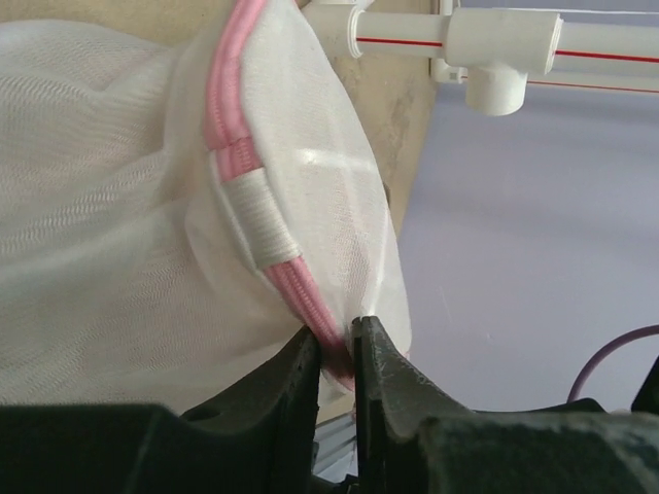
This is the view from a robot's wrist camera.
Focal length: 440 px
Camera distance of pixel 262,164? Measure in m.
I'd estimate 0.123 m.

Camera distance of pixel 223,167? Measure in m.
I'd estimate 0.122 m.

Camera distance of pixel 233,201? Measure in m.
I'd estimate 0.123 m.

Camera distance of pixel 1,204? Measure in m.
I'd estimate 0.161 m.

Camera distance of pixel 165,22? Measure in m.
I'd estimate 0.220 m.

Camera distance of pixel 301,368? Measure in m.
I'd estimate 0.101 m.

